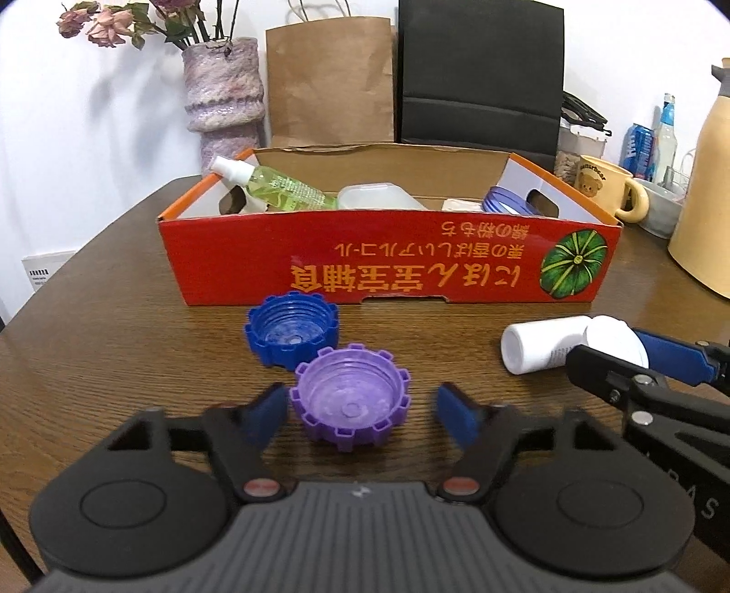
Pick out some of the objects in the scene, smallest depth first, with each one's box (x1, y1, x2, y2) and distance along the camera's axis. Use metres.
purple plastic gear cap: [290, 343, 411, 452]; 0.154 m
white bottle: [501, 316, 649, 375]; 0.165 m
blue plastic gear cap: [244, 291, 339, 371]; 0.195 m
red cardboard box: [158, 144, 621, 305]; 0.209 m
yellow mug: [574, 155, 650, 223]; 0.393 m
stone flower vase: [182, 38, 265, 175]; 0.419 m
brown paper bag: [266, 16, 394, 146]; 0.449 m

